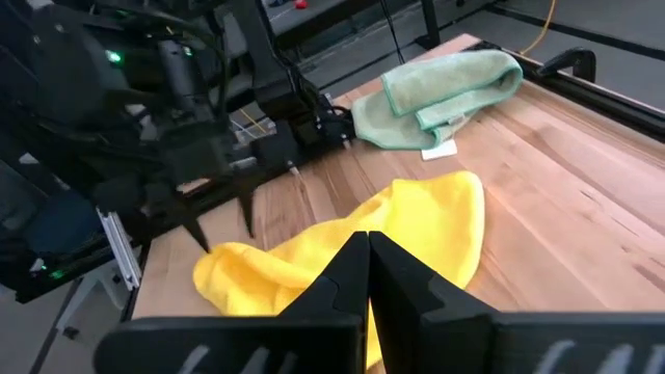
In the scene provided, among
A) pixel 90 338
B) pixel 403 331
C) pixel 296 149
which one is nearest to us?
pixel 403 331

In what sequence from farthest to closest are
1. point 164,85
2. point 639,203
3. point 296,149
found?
1. point 296,149
2. point 639,203
3. point 164,85

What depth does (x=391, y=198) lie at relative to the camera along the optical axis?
0.435 m

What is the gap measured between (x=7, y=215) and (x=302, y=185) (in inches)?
77.20

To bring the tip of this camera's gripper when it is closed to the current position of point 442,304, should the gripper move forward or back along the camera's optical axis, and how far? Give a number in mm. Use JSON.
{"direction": "back", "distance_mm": 48}

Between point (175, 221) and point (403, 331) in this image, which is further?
point (175, 221)

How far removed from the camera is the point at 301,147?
0.617 m

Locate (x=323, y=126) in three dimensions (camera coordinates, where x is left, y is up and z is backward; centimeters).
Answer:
(2.8, 11.2, -61.6)

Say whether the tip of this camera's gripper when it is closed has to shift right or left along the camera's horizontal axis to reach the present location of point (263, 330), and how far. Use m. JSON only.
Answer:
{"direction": "left", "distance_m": 0.018}

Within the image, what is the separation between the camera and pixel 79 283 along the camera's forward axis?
197.5 centimetres

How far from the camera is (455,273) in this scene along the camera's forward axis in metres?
0.343

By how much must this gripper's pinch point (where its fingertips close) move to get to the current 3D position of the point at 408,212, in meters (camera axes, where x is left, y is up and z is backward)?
(-0.076, -0.012, -0.308)

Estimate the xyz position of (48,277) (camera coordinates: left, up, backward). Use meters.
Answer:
(0.567, -0.176, -0.651)

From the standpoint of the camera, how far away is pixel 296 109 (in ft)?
1.845

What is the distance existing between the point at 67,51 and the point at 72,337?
86.13 inches

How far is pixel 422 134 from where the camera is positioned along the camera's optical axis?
21.26 inches

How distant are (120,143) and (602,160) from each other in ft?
2.230

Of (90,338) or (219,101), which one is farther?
(90,338)

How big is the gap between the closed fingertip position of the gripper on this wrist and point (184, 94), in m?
0.224

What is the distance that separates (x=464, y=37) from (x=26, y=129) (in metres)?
0.788

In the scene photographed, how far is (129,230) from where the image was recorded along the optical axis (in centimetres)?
60.2

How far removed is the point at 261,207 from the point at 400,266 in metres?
0.521

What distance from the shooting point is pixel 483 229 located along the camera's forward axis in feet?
1.211

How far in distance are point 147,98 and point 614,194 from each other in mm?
455

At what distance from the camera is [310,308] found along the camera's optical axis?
0.198 feet

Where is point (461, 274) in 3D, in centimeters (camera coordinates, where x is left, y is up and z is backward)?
(-12.4, -8.8, -34.1)
